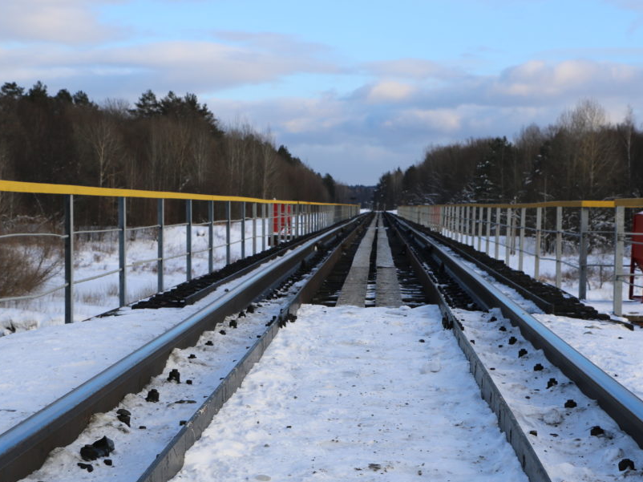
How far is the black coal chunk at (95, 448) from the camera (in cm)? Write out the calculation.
Edge pixels: (81, 457), (113, 443)
Actual span ≈ 16.5 cm
Span in pixels = √((113 − 81)² + (457 − 443)²) = 35 px
Focal length ≈ 750 px
Distance = focal length × actual span ÷ span in pixels = 750 × 16.5 ÷ 35 = 353.6 cm
